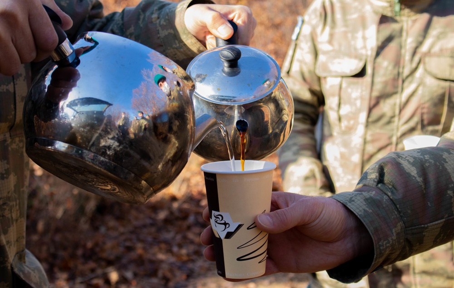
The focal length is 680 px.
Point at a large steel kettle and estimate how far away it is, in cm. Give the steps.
Position in the image: (114, 118)
Edge pixels: (28, 92), (224, 156)
Span in pixels = √((224 − 28)² + (156 − 92)²) = 206 px
True span ≈ 20.1 cm
Depth = focal length × true span / span in pixels = 680 × 20.1 / 206 = 66.3 cm
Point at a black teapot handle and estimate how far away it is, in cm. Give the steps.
Position in the image: (63, 43)
Edge pixels: (45, 5), (69, 65)
Span in pixels = √((69 − 45)² + (65 − 5)²) = 65 px
True span ≈ 6.4 cm
Depth = focal length × true span / span in pixels = 680 × 6.4 / 65 = 67.0 cm
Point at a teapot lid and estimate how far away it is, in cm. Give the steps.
Position in the image: (233, 74)
Edge pixels: (189, 75), (279, 74)
Span in pixels = √((279 − 189)² + (75 − 74)²) = 90 px
True span ≈ 10.1 cm
Depth = focal length × true span / span in pixels = 680 × 10.1 / 90 = 76.3 cm
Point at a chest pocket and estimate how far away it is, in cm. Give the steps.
Position in the image: (342, 88)
Edge pixels: (339, 52), (348, 132)
Span in pixels = √((348 − 339)² + (132 − 52)²) = 81 px
True span ≈ 14.2 cm
Depth = focal length × true span / span in pixels = 680 × 14.2 / 81 = 119.2 cm
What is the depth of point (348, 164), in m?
1.19
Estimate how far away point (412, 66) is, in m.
1.15
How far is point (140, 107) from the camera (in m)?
0.66
